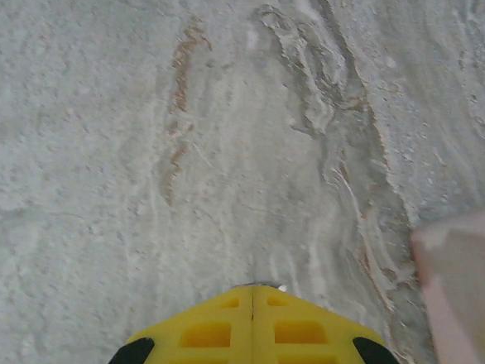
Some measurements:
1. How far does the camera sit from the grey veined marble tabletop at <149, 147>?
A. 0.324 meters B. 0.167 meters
B. 0.167 meters
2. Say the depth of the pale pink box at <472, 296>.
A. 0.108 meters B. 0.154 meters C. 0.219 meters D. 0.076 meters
B. 0.154 meters
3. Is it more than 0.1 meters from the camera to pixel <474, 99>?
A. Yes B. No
A. Yes
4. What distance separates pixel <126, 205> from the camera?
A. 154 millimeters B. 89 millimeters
A. 154 millimeters
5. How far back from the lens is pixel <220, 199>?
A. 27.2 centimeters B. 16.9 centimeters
B. 16.9 centimeters
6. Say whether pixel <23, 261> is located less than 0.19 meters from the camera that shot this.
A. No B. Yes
B. Yes
